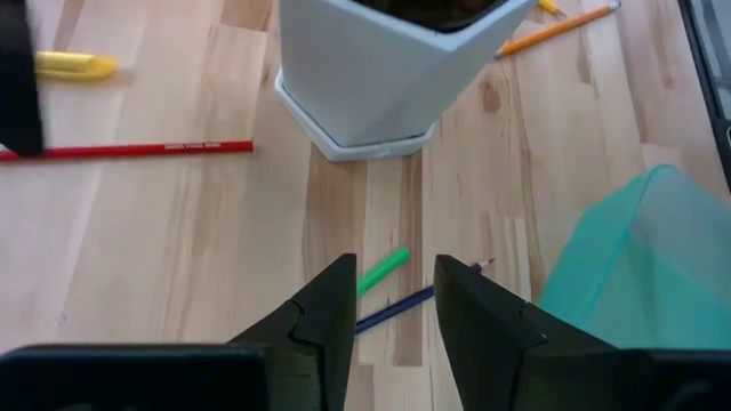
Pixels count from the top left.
[request] If this photo were rotated 90 degrees counterclockwise, would the red pencil at 209,147 end up below or above the green pen at 400,256?
[reply] below
[request] If this photo were flipped left-to-right, would the red pencil at 209,147 be to the right or left of the dark pencil at 400,307?
[reply] right
[request] If the image were rotated 180 degrees, which side would the yellow pen at 64,66 be on, left or right?
[reply] right
[request] If you cut the picture in two and binned the half without the yellow pen at 64,66, which half, right or left, did you bin?
[reply] right
